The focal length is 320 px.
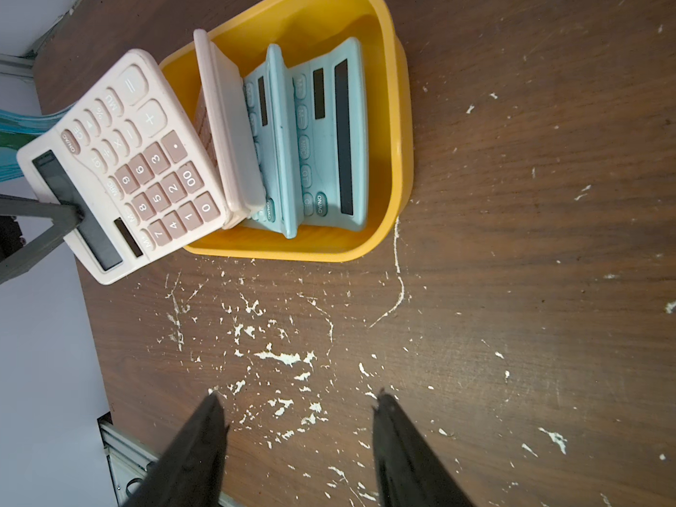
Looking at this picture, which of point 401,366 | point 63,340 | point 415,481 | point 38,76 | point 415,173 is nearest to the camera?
point 415,481

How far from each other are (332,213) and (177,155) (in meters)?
0.117

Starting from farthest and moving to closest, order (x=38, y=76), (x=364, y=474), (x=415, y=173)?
(x=38, y=76)
(x=364, y=474)
(x=415, y=173)

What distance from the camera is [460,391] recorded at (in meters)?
0.266

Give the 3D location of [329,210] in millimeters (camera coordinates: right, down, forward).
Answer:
(-8, -31, 248)

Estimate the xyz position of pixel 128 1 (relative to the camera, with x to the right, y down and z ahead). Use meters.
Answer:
(-0.260, -0.291, 0.350)

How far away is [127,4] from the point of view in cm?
35.1

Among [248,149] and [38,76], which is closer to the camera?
[248,149]

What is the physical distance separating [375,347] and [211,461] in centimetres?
22.2

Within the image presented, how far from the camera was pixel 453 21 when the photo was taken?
0.692 ft

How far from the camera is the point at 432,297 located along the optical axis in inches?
10.21

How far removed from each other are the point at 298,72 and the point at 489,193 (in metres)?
0.158

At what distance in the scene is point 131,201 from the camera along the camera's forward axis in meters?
0.215

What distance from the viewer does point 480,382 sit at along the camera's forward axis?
0.258 metres

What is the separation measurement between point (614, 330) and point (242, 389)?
35.1cm

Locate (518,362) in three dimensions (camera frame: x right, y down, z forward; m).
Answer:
(0.119, 0.068, 0.242)

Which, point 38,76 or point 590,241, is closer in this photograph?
point 590,241

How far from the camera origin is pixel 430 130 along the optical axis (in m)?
0.232

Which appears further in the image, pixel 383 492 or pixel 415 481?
pixel 383 492

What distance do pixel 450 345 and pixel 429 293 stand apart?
0.130 ft

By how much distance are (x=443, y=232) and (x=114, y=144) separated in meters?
0.239

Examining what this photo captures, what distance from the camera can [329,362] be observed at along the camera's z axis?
32.0 centimetres

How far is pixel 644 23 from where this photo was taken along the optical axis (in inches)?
6.98
